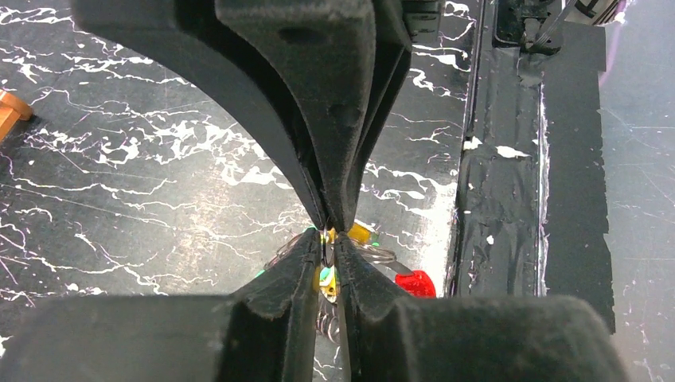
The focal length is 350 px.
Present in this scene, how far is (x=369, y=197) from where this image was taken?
12.20 inches

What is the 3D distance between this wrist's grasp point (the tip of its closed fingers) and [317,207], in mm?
21

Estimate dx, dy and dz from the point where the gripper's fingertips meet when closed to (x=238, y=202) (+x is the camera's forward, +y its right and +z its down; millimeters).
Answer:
(164, -82, -10)

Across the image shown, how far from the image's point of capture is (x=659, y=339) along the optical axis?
255mm

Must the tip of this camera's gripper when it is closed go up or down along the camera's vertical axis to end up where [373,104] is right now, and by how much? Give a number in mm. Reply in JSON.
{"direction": "up", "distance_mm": 48}

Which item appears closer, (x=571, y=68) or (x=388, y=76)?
(x=388, y=76)

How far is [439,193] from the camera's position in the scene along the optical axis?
308 mm

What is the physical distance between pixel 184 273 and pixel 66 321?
28.4cm

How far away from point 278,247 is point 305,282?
0.694 feet

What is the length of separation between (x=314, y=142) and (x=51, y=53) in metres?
0.467

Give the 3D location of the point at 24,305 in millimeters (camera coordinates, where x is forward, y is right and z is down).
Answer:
(287, -259, 94)

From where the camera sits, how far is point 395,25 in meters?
0.087

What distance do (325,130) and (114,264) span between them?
0.288m

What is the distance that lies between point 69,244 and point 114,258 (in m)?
0.046

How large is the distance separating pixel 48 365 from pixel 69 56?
1.621ft

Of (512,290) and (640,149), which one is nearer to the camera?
(512,290)

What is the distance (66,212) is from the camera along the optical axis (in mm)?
318

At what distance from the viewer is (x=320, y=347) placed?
26.4 cm

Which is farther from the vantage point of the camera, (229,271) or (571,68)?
(571,68)

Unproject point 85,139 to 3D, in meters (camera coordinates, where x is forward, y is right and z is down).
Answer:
(0.349, -0.252, -0.056)

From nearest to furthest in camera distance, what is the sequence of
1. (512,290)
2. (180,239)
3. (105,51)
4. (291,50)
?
(291,50) → (512,290) → (180,239) → (105,51)

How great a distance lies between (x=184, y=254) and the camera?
0.976ft

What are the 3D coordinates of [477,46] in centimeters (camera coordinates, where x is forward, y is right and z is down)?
(37.3, 15.9, -16.1)

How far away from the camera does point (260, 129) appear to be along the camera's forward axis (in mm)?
97

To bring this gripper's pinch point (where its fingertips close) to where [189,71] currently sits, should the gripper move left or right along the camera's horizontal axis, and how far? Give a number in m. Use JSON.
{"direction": "left", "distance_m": 0.028}

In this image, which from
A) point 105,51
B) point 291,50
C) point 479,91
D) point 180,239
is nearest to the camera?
point 291,50

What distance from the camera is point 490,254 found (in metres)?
0.288
